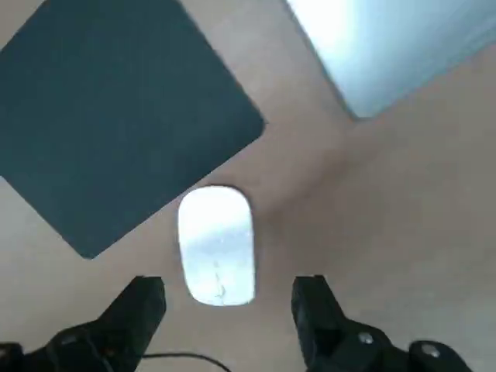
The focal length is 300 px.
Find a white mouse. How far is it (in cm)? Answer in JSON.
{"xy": [214, 221], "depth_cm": 23.2}
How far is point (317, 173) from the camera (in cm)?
22.8
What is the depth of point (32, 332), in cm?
31.2
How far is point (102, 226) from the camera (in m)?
0.262
